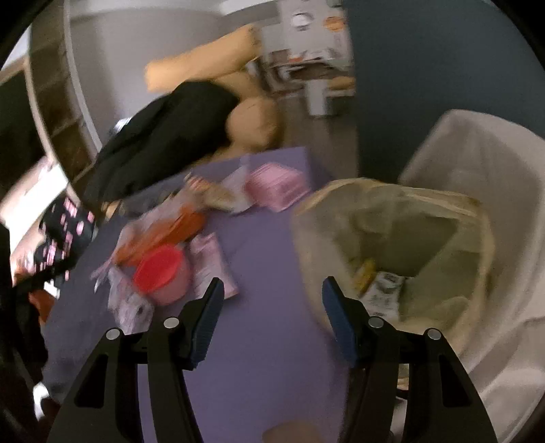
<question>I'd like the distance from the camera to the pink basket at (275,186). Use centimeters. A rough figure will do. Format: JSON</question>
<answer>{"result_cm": 26}</answer>
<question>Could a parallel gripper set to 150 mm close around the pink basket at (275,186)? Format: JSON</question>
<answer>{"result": true}</answer>
